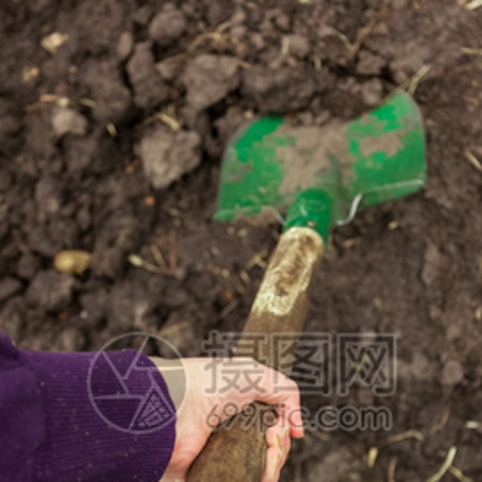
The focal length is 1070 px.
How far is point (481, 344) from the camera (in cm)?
116.7
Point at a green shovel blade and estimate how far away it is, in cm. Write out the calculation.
Location: (325, 167)
Opposite edges: (220, 188), (424, 144)
Apparent span = sqrt((424 - 220)^2 + (188 - 144)^2) = 209 px
True span: about 22.9 cm
Depth = focal length * true span / apparent span = 1070 * 22.9 / 209 = 117.2 cm
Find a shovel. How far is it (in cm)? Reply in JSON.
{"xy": [229, 454], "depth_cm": 84.7}
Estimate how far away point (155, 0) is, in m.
1.284
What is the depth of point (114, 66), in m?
1.248
